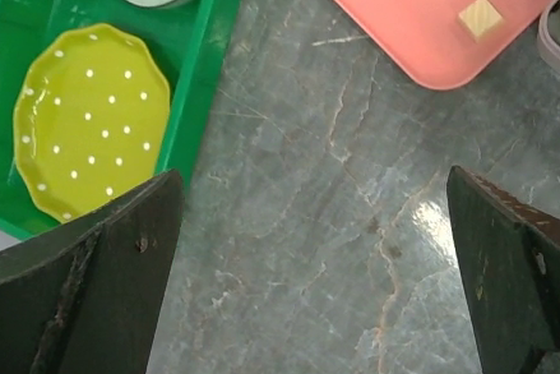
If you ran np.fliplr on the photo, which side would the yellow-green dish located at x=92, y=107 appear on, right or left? Right.
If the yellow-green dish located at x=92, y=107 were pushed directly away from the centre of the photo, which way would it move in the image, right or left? Left.
